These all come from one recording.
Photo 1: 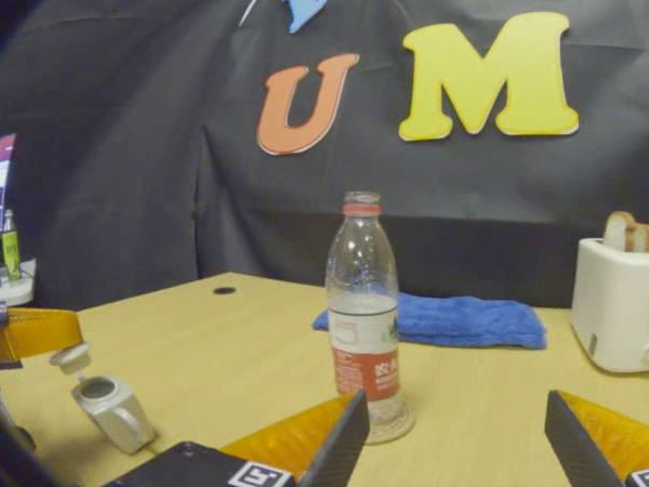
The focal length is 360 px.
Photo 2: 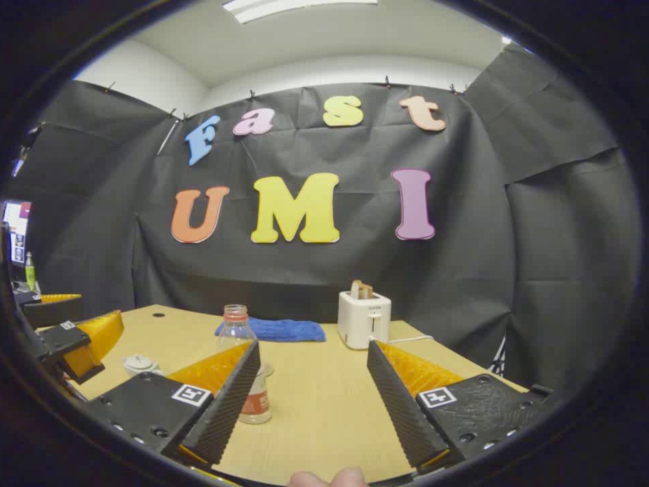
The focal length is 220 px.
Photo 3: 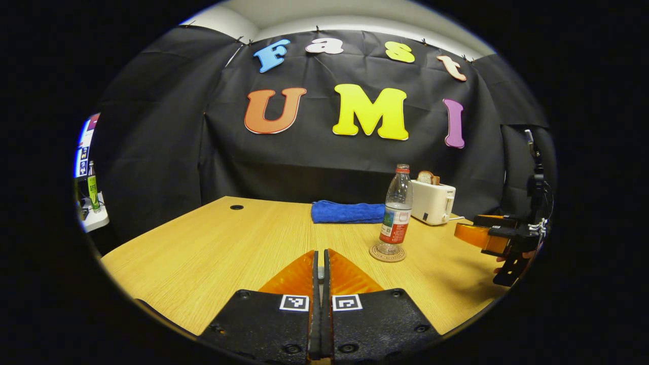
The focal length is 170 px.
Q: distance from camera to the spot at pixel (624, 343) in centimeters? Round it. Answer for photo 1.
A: ~27 cm
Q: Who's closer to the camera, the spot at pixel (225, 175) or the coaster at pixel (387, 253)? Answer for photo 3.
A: the coaster at pixel (387, 253)
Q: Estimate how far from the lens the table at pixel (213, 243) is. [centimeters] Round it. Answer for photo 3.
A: ~27 cm
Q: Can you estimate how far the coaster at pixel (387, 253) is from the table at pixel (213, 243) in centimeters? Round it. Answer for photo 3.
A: ~38 cm
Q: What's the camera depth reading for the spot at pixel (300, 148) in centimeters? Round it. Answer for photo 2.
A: ~94 cm
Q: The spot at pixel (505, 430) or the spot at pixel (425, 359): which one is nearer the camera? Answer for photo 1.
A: the spot at pixel (505, 430)
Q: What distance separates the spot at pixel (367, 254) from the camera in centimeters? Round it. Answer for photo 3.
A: ~31 cm
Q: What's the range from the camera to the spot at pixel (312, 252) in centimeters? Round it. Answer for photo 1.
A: ~90 cm
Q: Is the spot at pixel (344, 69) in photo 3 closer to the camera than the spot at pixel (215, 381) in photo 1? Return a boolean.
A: false
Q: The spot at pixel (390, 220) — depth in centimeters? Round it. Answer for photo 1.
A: ~75 cm
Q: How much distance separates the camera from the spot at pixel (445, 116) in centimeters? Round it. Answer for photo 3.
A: ~57 cm
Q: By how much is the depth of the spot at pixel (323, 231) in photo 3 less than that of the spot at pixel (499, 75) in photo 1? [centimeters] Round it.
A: 16 cm
